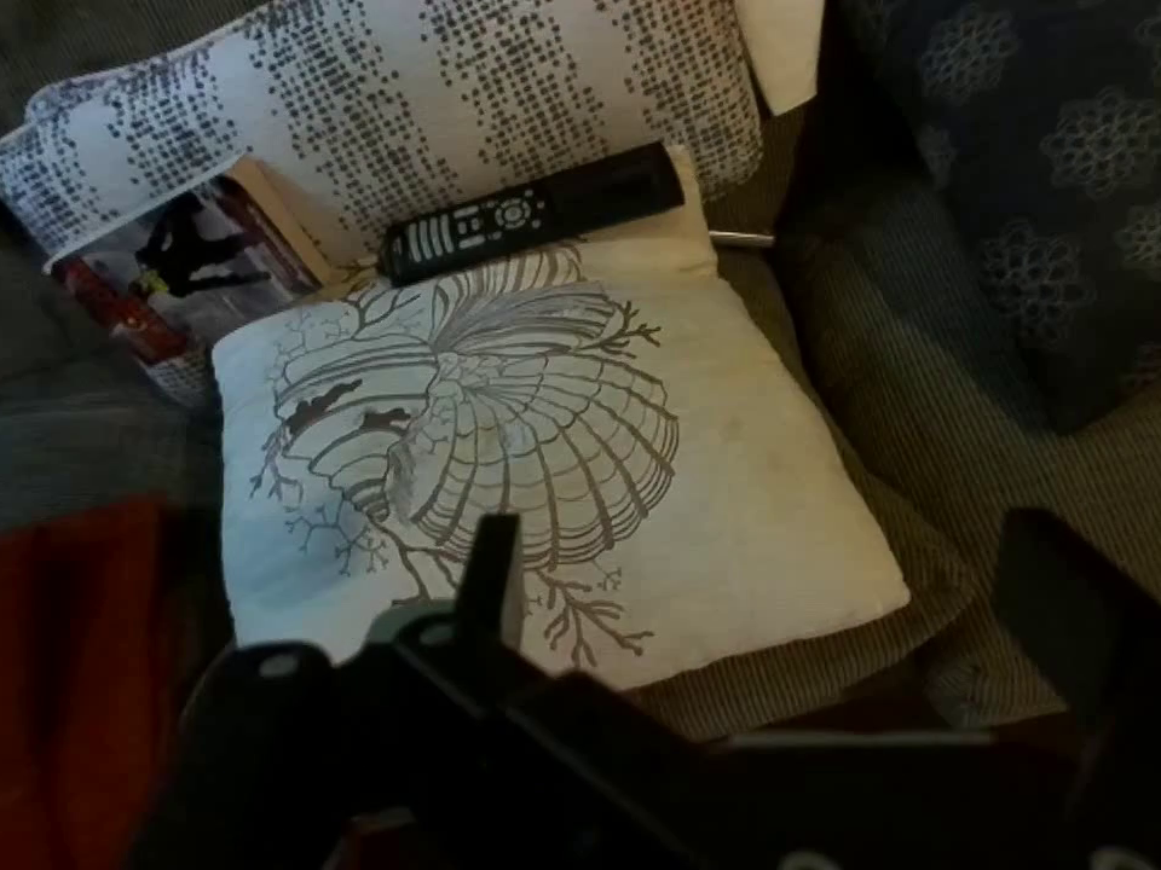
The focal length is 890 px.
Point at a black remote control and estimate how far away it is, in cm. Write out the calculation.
Location: (622, 189)
Edges: (379, 264), (675, 171)
Size in pixels = √((675 − 379)² + (264 − 171)²) = 310 px
Physical size ≈ 23.8 cm
Depth = focal length × physical size ÷ size in pixels = 890 × 23.8 ÷ 310 = 68.3 cm
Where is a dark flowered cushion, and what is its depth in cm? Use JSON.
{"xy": [1138, 125], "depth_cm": 59.2}
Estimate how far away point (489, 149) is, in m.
0.655
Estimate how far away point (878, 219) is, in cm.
80.0
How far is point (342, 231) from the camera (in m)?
0.677
